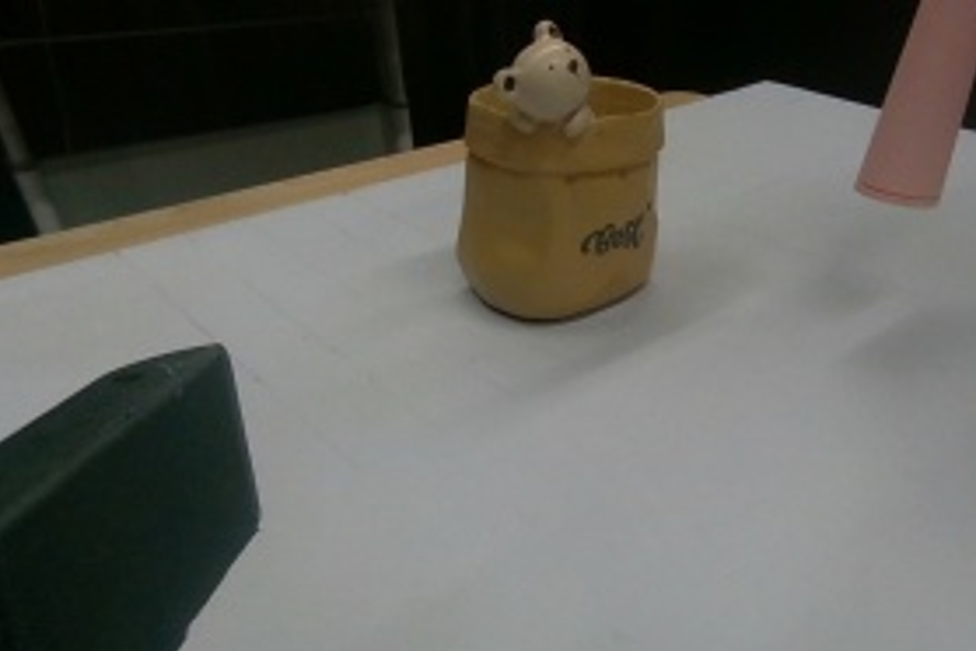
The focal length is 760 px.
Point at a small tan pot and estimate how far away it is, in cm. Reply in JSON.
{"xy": [557, 201], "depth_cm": 27.7}
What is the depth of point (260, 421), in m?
0.25
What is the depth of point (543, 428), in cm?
25.0
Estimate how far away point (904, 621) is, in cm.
18.8
